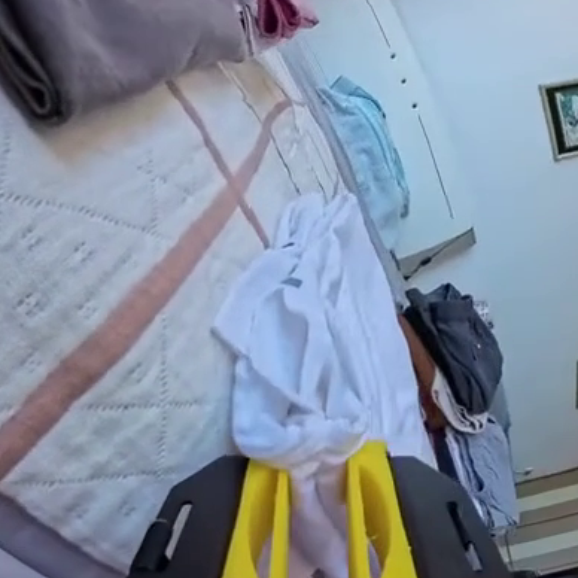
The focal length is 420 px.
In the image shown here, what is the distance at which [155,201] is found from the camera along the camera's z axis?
0.621ft

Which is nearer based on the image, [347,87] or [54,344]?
[54,344]

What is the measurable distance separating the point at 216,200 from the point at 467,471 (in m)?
1.035

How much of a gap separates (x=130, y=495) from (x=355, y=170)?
201.7 centimetres

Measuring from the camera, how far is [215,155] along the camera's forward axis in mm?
262

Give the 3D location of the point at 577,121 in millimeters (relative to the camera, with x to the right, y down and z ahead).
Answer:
(1698, -1193, 2243)

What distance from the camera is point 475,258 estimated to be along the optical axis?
2828 millimetres

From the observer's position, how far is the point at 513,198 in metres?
2.604

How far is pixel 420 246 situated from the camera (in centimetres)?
276.6

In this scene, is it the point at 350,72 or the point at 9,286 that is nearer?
the point at 9,286

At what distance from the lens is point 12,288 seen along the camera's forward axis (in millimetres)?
128

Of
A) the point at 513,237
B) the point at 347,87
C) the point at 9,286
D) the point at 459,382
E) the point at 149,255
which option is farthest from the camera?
the point at 513,237

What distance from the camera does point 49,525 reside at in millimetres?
139

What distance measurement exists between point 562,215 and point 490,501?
240.7 centimetres

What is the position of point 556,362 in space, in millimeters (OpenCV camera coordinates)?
(2282, 469, 3157)

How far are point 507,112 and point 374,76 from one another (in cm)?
81.6

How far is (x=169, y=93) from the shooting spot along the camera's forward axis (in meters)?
0.234

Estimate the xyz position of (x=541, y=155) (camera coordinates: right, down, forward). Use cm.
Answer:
(154.7, -96.9, 243.8)

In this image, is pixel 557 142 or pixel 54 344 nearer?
pixel 54 344

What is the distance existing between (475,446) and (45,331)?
1158 millimetres

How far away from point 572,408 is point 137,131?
14.286ft

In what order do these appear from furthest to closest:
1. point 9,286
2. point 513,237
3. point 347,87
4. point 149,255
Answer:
point 513,237, point 347,87, point 149,255, point 9,286

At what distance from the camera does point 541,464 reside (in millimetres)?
3785
